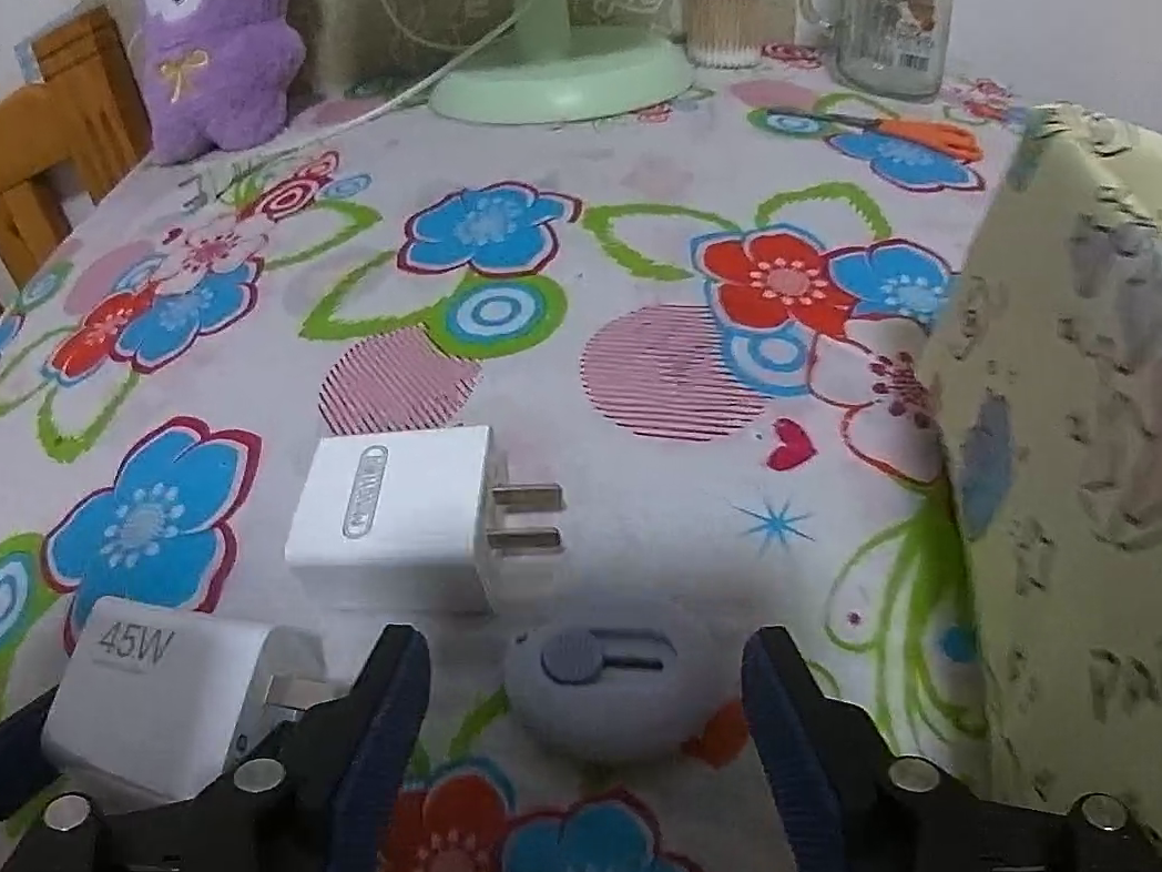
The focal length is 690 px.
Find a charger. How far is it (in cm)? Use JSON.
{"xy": [400, 521], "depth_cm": 14.5}
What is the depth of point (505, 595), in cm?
15.9
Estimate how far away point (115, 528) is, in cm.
18.1
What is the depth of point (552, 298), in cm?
23.5
